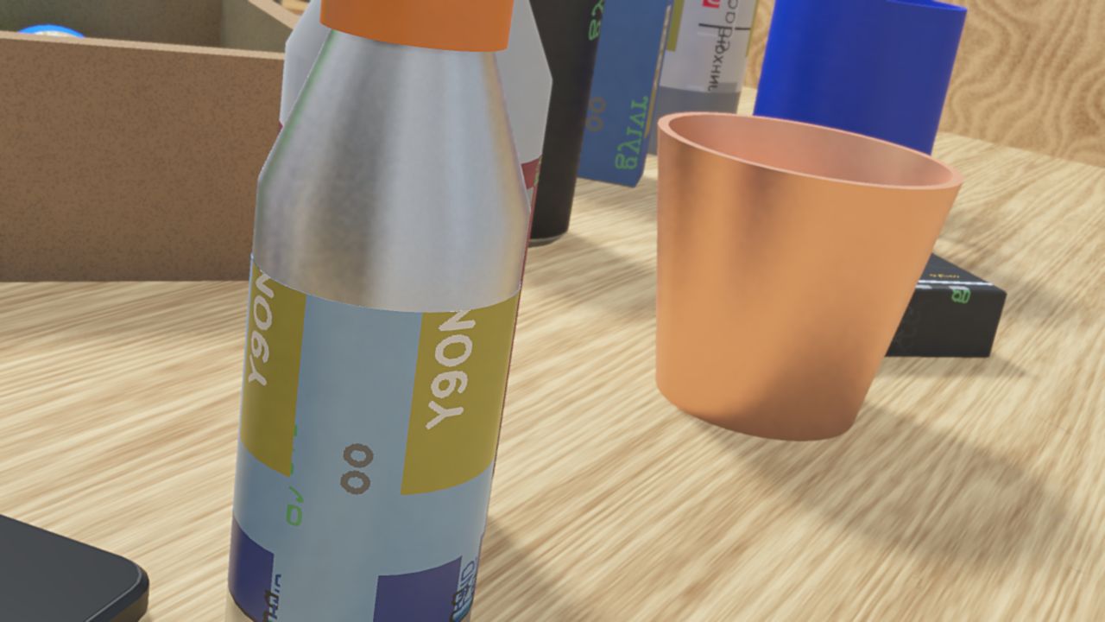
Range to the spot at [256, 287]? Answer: 20.2 cm
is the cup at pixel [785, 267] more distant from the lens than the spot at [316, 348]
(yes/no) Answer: Yes
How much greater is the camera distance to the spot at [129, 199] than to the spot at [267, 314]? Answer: 19.6 cm
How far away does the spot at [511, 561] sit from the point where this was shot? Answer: 27.7 cm
